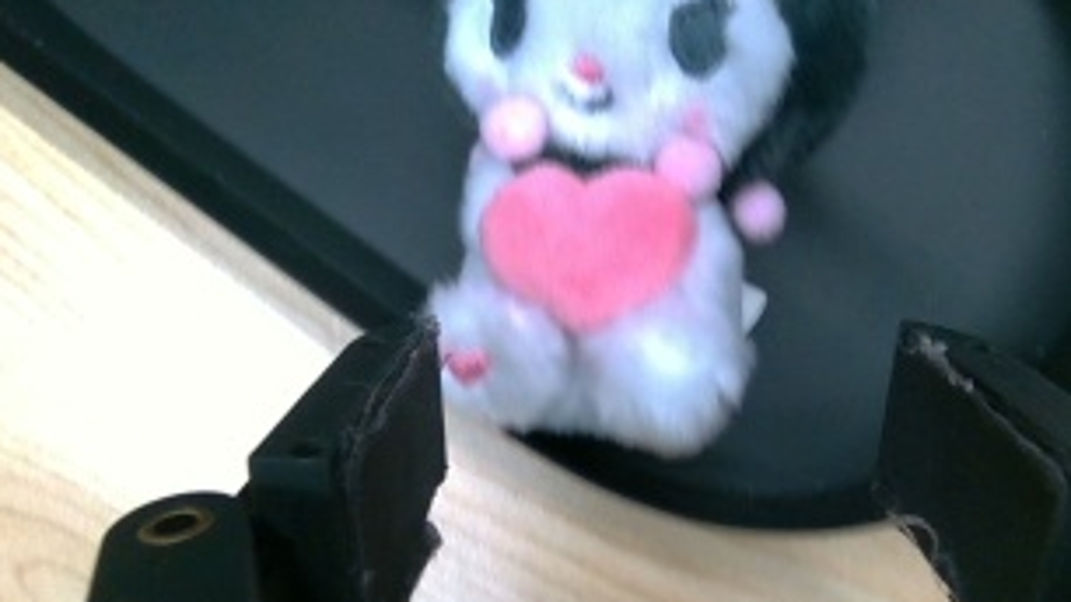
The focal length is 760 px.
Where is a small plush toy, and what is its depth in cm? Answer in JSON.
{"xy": [656, 54], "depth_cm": 11.3}
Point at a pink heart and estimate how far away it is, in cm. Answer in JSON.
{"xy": [589, 239], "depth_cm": 11.1}
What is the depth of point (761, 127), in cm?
11.9
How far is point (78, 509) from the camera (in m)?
0.164
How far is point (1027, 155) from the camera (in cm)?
15.8
